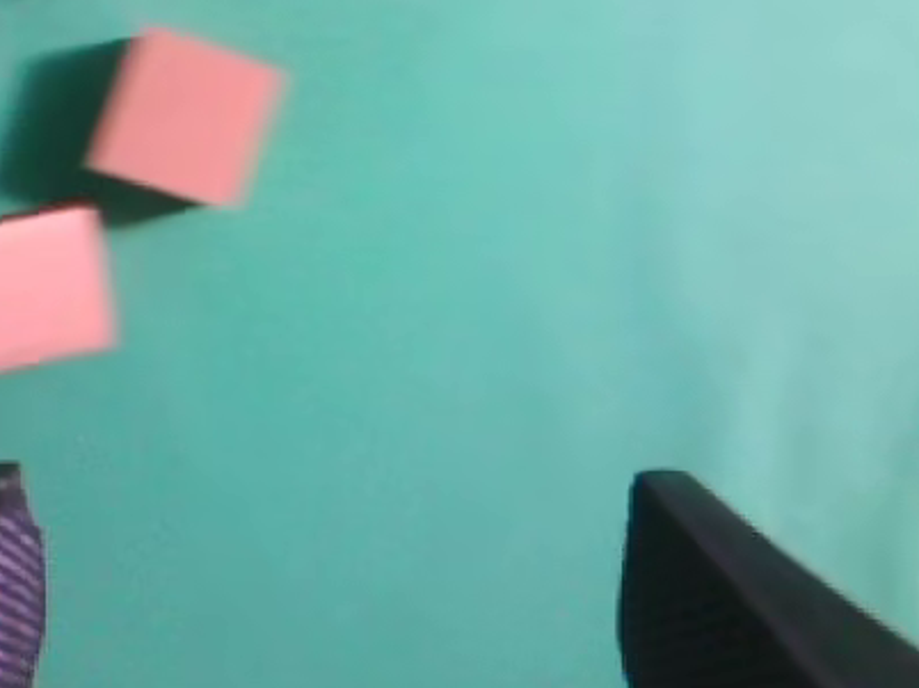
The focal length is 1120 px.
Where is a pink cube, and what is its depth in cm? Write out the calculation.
Pixel: (19, 284)
Endpoints: (7, 218), (37, 361)
Size in pixels = √((37 − 7)² + (361 − 218)²) = 146 px
Physical size ≈ 3.0 cm
Distance from the camera = focal length × physical size ÷ size in pixels = 1120 × 3.0 ÷ 146 = 23.0 cm
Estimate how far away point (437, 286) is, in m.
0.28
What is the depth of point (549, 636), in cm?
29.8
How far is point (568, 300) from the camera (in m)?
0.29
